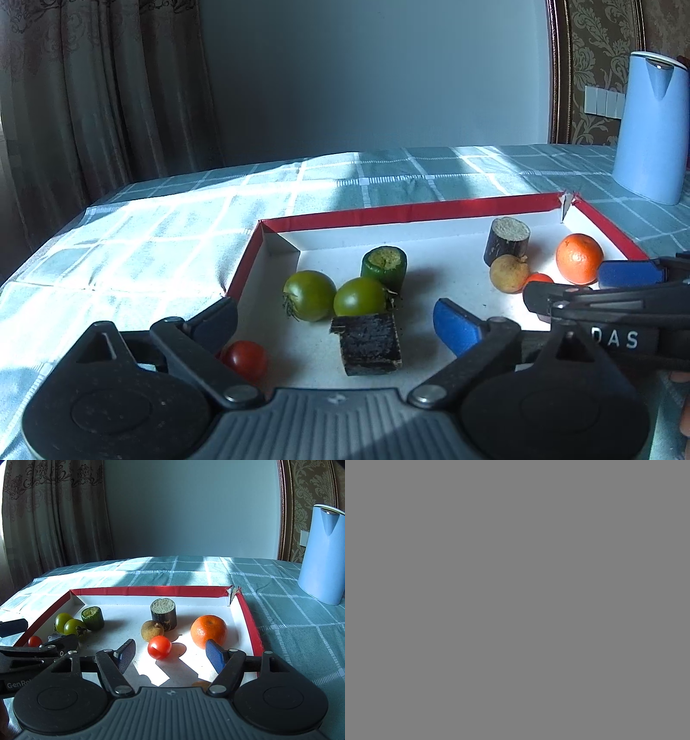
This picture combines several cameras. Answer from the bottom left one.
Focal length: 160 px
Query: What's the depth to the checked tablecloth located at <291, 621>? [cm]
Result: 21.1 cm
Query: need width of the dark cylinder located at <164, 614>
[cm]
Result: 3.2 cm
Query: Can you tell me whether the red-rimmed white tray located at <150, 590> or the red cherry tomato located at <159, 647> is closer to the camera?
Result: the red cherry tomato
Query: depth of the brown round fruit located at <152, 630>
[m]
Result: 0.191 m
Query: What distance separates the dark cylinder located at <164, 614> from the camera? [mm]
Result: 201 mm
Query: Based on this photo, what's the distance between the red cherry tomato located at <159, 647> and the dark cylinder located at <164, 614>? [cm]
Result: 4.5 cm
